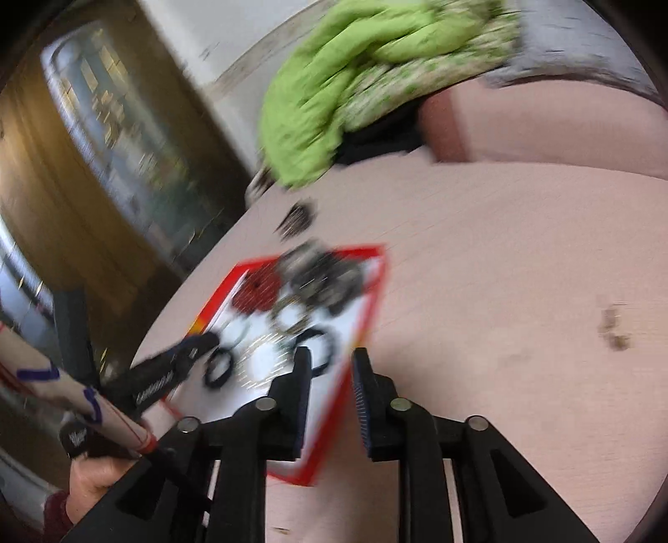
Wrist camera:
Along the camera's viewing axis, the surface at x=497, y=196 is thirty-one centimetres out.
Along the camera's viewing axis, the surface at x=531, y=214 is twenty-six centimetres out.
Along the camera's viewing axis, the surface at x=305, y=197 is fifty-eight centimetres out.
Along the camera's viewing axis, the surface at x=373, y=487 is fourteen centimetres out.
